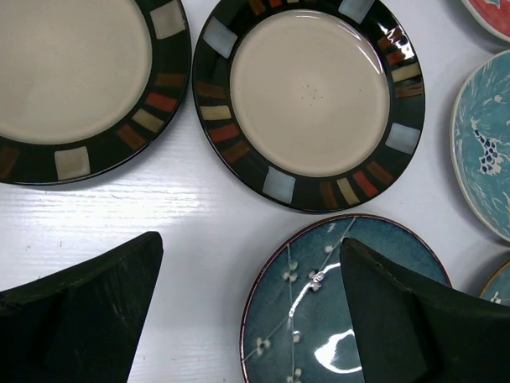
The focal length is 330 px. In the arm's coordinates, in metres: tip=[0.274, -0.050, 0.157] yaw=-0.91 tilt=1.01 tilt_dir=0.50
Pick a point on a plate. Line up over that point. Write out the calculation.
Plate: at (309, 91)
Spot straight below the gripper: (215, 240)
Error right in the image ≈ 0.084 m
Error up in the image ≈ 0.140 m
Image right, in the arm's axes = (cos(yaw), sin(yaw)) = (cos(-0.91), sin(-0.91)) = (0.614, -0.790)
Image up, in the arm's axes = (-sin(yaw), cos(yaw)) = (0.790, 0.614)
Move = error right × image right + error up × image up = 0.084 × (0.614, -0.790) + 0.140 × (0.790, 0.614) = (0.162, 0.020) m
Target = tip + move = (0.274, -0.050) + (0.162, 0.020) = (0.436, -0.030) m
Length of the move = √(0.162² + 0.020²) = 0.163 m
Lined up before moving (within 0.02 m)? 0.163 ≥ 0.02, so no
